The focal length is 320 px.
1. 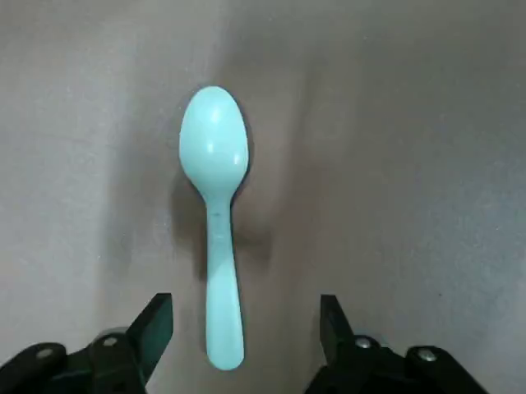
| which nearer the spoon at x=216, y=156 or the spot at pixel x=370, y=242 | spoon at x=216, y=156 |
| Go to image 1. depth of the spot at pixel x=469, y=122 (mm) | 155 |
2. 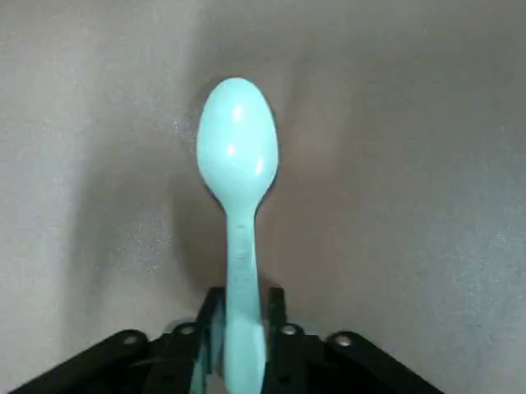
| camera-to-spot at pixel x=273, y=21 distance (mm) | 124 |
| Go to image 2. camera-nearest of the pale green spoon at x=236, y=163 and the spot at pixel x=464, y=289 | pale green spoon at x=236, y=163 |
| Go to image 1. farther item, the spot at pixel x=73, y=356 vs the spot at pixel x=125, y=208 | spot at pixel x=125, y=208 |
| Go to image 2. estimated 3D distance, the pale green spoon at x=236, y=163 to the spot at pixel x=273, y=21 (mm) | 58 |
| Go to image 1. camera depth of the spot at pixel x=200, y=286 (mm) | 180 |
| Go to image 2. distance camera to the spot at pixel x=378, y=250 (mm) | 150 |
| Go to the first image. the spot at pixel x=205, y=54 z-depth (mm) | 148 |
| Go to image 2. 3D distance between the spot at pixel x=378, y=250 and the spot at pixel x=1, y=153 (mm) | 175 |
